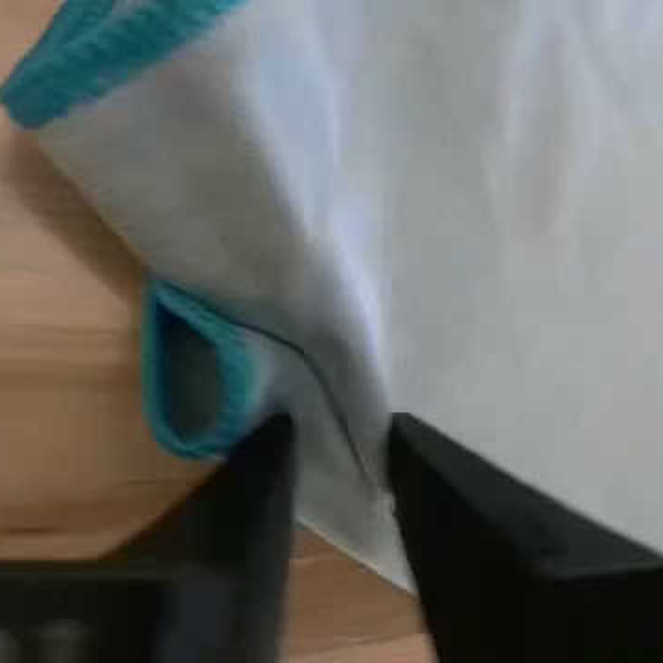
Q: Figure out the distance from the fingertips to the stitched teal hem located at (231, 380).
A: 2.5 cm.
